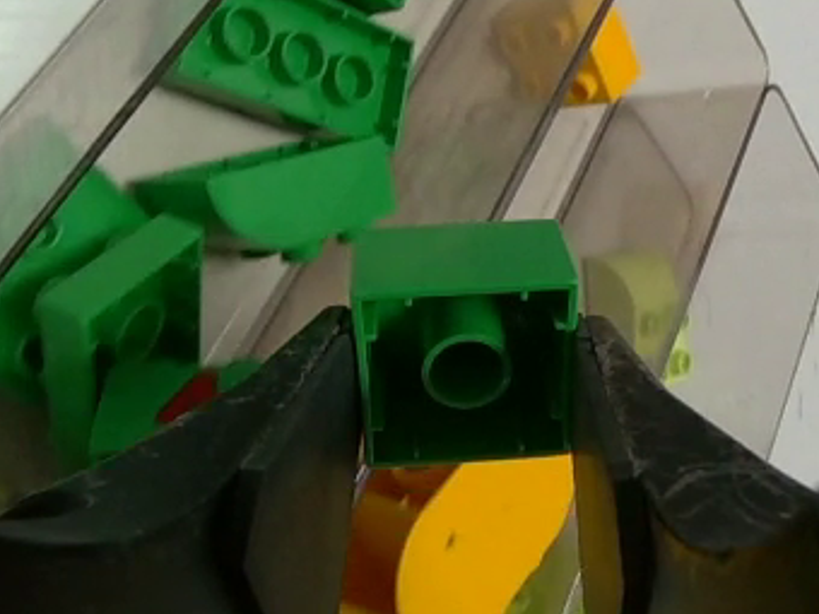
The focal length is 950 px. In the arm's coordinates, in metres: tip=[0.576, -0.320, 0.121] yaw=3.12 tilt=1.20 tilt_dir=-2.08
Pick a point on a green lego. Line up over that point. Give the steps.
Green lego: at (463, 309)
Where the gripper would land: (468, 334)
Error right in the picture ≈ -0.012 m
Error up in the picture ≈ 0.005 m
Picture right, in the arm's axes = (cos(yaw), sin(yaw)) = (cos(3.12), sin(3.12)) = (-1.000, 0.022)
Picture up, in the arm's axes = (-sin(yaw), cos(yaw)) = (-0.022, -1.000)
Move = error right · picture right + error up · picture up = -0.012 · (-1.000, 0.022) + 0.005 · (-0.022, -1.000) = (0.012, -0.005) m
Goal = tip + move = (0.576, -0.320) + (0.012, -0.005) = (0.588, -0.325) m
Length of the move = √(0.012² + (-0.005)²) = 0.013 m
Lined up to begin with (within 0.02 m)? 0.013 < 0.02, so yes
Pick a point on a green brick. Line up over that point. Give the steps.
Green brick: at (283, 51)
Where the gripper would land: (468, 334)
Error right in the picture ≈ 0.021 m, ignoring height (the point only appears left of the landing spot because of the viewpoint)
Error up in the picture ≈ 0.063 m
Picture right, in the arm's axes = (cos(yaw), sin(yaw)) = (cos(3.12), sin(3.12)) = (-1.000, 0.022)
Picture up, in the arm's axes = (-sin(yaw), cos(yaw)) = (-0.022, -1.000)
Move = error right · picture right + error up · picture up = 0.021 · (-1.000, 0.022) + 0.063 · (-0.022, -1.000) = (-0.022, -0.063) m
Goal = tip + move = (0.576, -0.320) + (-0.022, -0.063) = (0.554, -0.383) m
Length of the move = √((-0.022)² + (-0.063)²) = 0.067 m
Lined up to begin with (within 0.02 m)? 0.067 ≥ 0.02, so no
